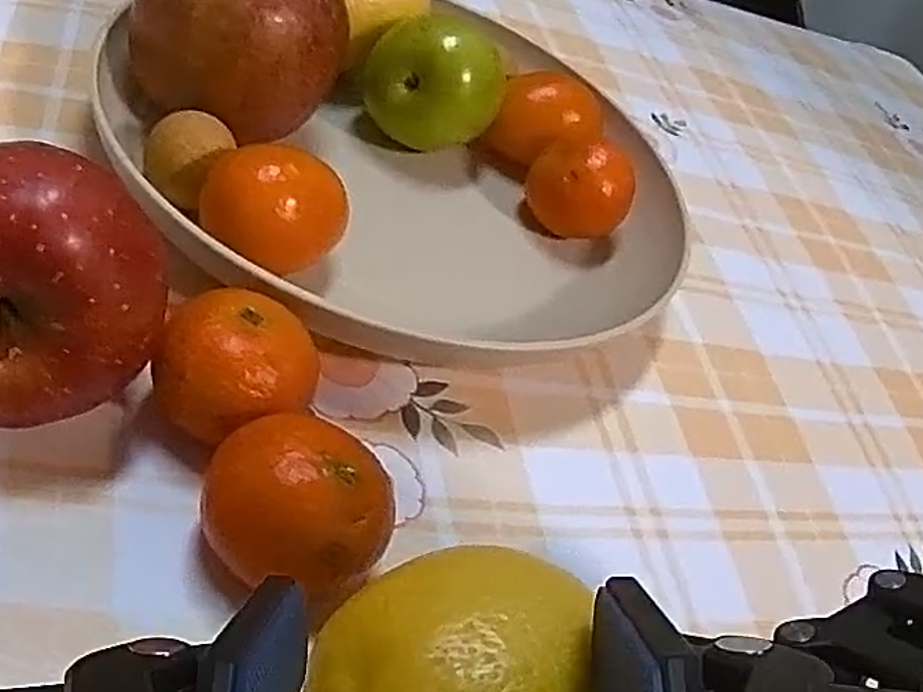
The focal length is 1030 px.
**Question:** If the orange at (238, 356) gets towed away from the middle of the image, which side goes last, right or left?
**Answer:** right

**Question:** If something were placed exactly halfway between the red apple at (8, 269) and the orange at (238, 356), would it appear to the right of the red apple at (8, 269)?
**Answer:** yes

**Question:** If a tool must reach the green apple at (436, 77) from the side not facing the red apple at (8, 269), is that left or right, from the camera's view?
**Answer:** right

